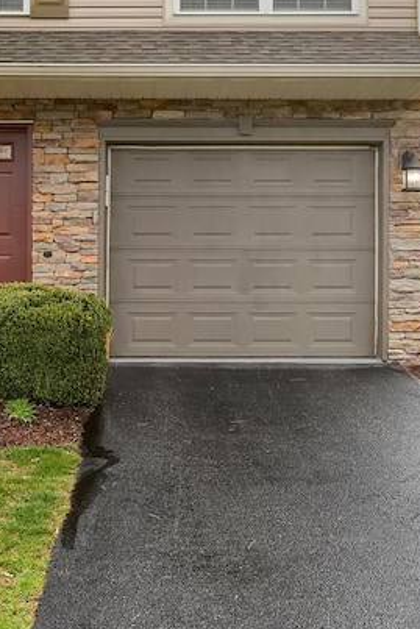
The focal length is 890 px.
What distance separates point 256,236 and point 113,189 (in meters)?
1.59

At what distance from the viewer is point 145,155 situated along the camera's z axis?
30.4 feet

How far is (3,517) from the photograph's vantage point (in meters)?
4.70

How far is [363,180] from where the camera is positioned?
9391mm

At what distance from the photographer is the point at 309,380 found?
8490 millimetres

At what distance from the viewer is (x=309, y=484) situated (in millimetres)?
5482

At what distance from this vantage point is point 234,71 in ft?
27.0

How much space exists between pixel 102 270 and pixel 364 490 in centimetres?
451

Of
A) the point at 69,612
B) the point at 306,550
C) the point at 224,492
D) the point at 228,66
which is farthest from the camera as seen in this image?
the point at 228,66

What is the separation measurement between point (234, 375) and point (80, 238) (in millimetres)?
2113

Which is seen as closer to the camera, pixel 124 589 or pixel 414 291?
pixel 124 589

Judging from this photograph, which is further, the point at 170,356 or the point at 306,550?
the point at 170,356

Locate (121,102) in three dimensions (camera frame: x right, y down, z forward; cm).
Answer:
(-92, -220, 901)

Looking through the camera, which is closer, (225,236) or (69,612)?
(69,612)

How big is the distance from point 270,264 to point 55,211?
2.31 meters

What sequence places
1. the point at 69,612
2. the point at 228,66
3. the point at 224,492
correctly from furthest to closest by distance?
the point at 228,66, the point at 224,492, the point at 69,612

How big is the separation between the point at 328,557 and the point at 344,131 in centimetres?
573

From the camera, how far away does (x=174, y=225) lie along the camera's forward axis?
9.37 metres

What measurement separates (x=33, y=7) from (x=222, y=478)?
5.71 m

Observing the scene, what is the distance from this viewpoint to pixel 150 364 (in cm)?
919

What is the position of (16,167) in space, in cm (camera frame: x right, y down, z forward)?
(-203, -155, 917)

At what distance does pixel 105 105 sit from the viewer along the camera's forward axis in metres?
9.01

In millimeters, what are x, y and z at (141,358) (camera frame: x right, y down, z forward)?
(-724, 435, 9395)
